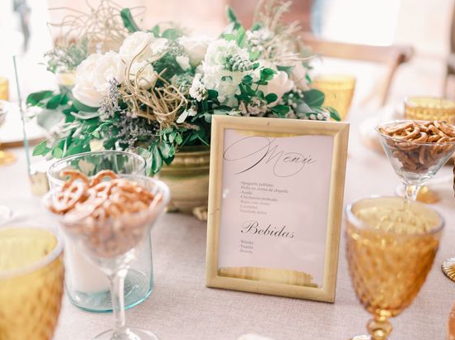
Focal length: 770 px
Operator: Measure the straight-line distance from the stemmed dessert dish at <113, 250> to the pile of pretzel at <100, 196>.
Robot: Best guess: 5.2 centimeters.
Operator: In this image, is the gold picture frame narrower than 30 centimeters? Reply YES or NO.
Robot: YES
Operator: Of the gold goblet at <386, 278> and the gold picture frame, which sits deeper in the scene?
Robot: My answer is the gold picture frame.
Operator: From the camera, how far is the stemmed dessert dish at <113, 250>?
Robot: The camera is 69.1 centimeters from the stemmed dessert dish at <113, 250>.
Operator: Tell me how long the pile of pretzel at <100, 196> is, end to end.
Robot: Roughly 9.8 centimeters at its longest.
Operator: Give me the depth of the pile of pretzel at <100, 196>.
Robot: Around 70.4 centimeters.
